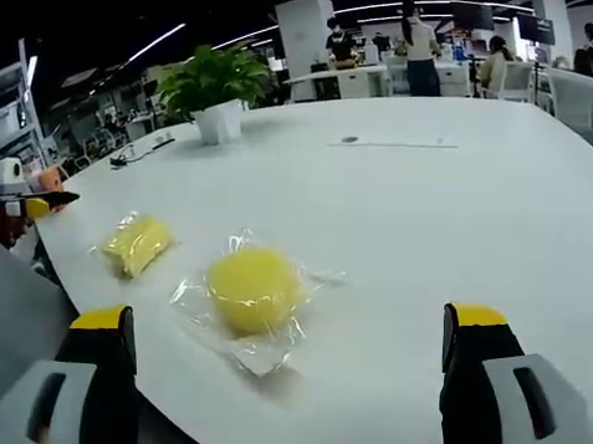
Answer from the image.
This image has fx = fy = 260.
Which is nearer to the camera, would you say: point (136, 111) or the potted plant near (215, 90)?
The potted plant near (215, 90) is in front.
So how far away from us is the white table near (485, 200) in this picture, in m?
Roughly 0.298 meters from the viewpoint.
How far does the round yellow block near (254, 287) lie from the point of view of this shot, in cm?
Around 21.3 centimeters.
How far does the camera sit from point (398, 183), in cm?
The depth is 38.8 centimeters.
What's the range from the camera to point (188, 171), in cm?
Its depth is about 64.5 centimeters.
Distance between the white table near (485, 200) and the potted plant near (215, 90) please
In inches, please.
It comes to 29.7 inches.
